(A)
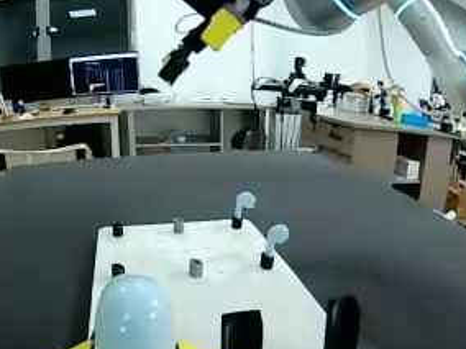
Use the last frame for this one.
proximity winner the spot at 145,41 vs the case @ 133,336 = case @ 133,336
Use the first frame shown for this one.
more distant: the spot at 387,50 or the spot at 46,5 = spot at 387,50
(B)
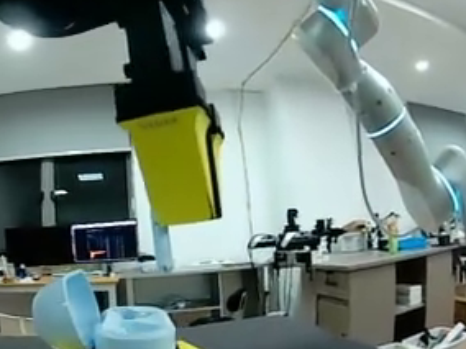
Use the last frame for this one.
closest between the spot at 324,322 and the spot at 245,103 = spot at 324,322
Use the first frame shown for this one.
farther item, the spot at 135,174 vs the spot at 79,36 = spot at 79,36
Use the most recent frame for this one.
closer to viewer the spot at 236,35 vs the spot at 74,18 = spot at 74,18
